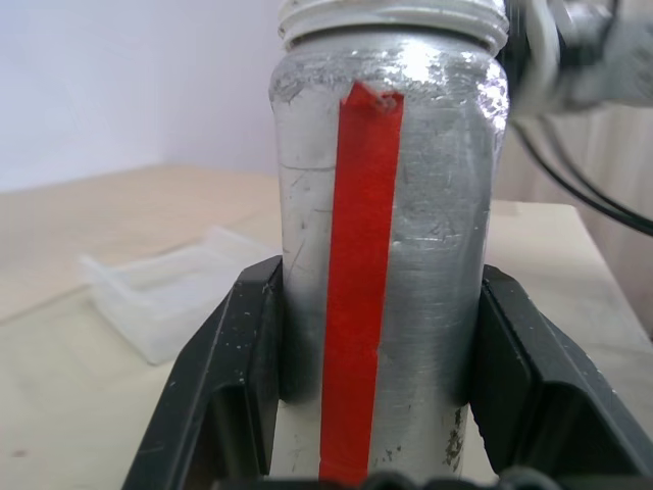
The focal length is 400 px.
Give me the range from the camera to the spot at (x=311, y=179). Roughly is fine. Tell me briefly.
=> The spot at (x=311, y=179) sits about 67 mm away.
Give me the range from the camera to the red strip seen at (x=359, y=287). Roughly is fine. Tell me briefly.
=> The red strip seen at (x=359, y=287) sits about 65 mm away.
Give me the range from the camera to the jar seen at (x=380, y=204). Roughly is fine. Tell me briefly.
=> The jar seen at (x=380, y=204) sits about 63 mm away.
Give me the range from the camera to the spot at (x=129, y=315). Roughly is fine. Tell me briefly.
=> The spot at (x=129, y=315) sits about 227 mm away.
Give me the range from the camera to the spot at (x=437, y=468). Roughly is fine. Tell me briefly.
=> The spot at (x=437, y=468) sits about 81 mm away.
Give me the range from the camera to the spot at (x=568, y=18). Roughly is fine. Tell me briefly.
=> The spot at (x=568, y=18) sits about 208 mm away.
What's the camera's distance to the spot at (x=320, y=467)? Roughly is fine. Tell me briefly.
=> Around 77 mm.
